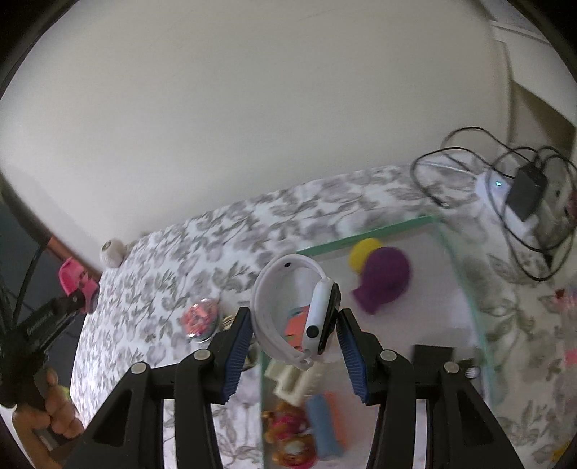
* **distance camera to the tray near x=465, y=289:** 17.3 cm
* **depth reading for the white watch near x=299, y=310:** 24.6 cm
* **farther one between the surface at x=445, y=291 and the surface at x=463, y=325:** The surface at x=445, y=291
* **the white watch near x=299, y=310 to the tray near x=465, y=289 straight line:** 18.4 cm
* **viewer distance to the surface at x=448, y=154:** 30.1 cm
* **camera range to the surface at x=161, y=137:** 38.6 cm
